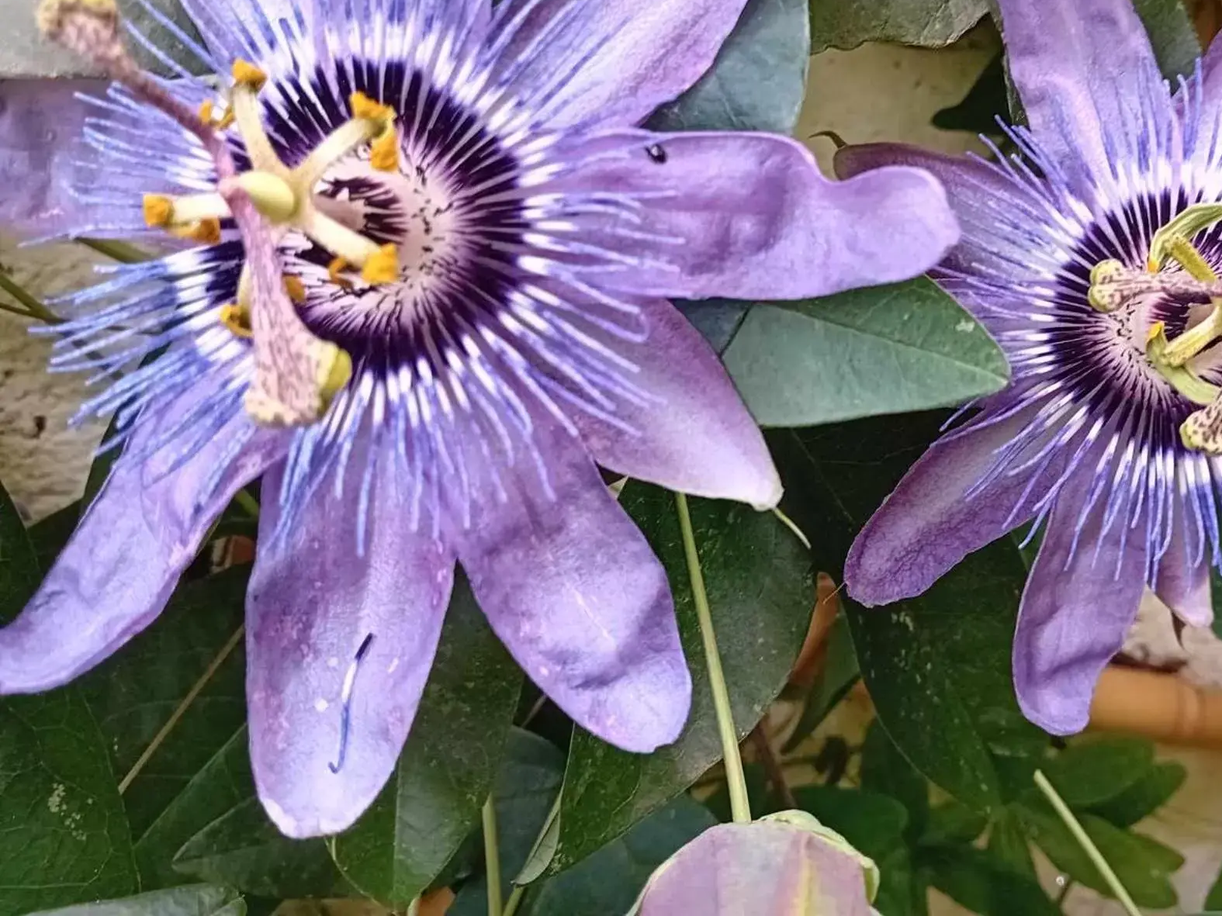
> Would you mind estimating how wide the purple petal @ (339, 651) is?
Approx. 1.7 cm
